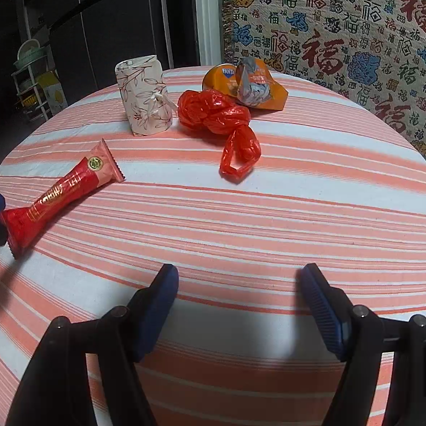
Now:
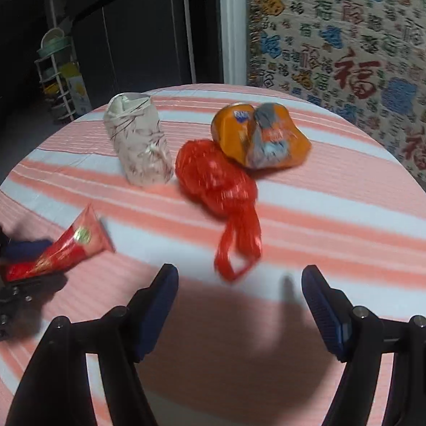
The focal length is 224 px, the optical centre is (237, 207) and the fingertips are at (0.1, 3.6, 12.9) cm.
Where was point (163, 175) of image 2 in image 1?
[165, 122]
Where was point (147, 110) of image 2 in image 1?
[154, 63]
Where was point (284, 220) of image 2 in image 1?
[274, 143]
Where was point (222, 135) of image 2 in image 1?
[214, 84]
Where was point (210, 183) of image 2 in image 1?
[212, 105]
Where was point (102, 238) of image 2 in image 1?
[113, 168]
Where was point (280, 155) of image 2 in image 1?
[264, 93]
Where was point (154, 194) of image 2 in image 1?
[158, 137]
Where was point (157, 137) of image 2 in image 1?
[160, 87]
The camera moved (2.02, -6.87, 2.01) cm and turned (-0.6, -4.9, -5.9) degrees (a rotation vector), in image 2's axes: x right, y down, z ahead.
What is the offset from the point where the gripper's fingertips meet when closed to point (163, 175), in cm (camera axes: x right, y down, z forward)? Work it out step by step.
In image 1: (165, 122)
Lens distortion: too large to triangulate
Depth ≈ 19.8 cm
Right of the camera ≈ -6.8 cm
Down from the camera ≈ -3.0 cm
Offset = (right, down, depth) − fingertips = (-6.8, -3.0, 19.8) − (0.1, 3.6, 12.9) = (-6.9, -6.6, 6.9) cm
Is that point where the fingertips would close? no
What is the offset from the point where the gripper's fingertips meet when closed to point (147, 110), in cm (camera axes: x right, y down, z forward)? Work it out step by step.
In image 1: (154, 63)
Lens distortion: too large to triangulate
Depth ≈ 15.2 cm
Right of the camera ≈ -7.0 cm
Down from the camera ≈ -7.6 cm
Offset = (right, down, depth) − fingertips = (-7.0, -7.6, 15.2) − (0.1, 3.6, 12.9) = (-7.1, -11.2, 2.3) cm
Is that point where the fingertips would close? no
